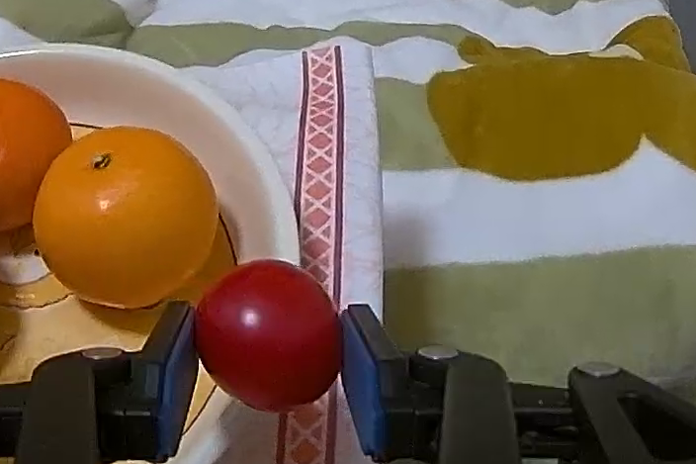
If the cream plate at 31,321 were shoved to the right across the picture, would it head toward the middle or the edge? The middle
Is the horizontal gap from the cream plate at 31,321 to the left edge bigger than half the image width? No
